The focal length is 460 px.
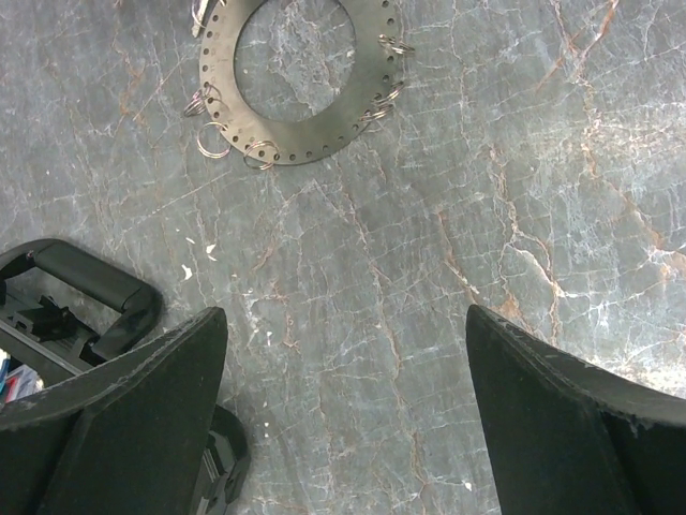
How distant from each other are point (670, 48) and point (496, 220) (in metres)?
0.120

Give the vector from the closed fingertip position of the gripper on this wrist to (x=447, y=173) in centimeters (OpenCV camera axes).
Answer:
(6.0, -6.8, 11.9)

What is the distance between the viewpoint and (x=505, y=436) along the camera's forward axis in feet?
0.370

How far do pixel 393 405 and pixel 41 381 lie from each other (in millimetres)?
235

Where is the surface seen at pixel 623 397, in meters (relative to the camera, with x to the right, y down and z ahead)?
(0.048, 0.024, 0.077)

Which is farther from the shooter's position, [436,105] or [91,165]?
[91,165]

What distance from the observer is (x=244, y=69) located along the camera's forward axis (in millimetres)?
311

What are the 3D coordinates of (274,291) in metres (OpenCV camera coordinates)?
(-0.045, 0.022, 0.305)

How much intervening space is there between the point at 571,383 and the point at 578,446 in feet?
0.041

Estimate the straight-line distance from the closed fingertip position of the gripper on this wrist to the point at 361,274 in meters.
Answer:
0.137

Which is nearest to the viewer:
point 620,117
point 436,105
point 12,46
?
point 620,117

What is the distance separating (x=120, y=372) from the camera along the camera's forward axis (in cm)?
9.5

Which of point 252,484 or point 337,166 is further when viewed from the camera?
point 252,484

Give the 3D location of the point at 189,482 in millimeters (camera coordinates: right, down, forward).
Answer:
(-38, 56, 115)

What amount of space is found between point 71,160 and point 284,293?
0.209m

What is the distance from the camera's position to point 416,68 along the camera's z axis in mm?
274

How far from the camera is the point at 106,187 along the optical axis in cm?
35.1

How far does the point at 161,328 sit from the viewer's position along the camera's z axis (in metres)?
0.334

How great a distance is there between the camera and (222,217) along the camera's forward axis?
1.042 feet

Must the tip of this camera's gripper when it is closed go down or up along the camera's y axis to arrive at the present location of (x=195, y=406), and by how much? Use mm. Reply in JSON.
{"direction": "down", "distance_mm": 19}

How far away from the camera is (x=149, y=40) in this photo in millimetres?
337

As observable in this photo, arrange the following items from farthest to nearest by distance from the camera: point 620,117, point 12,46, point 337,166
point 12,46 → point 337,166 → point 620,117

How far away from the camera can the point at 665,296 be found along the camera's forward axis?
0.763 feet

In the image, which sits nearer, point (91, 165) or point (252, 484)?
point (252, 484)

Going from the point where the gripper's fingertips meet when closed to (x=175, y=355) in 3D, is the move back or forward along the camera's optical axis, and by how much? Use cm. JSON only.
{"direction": "back", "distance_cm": 4.2}

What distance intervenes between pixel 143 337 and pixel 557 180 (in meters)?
0.271

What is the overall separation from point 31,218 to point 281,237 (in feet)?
0.740
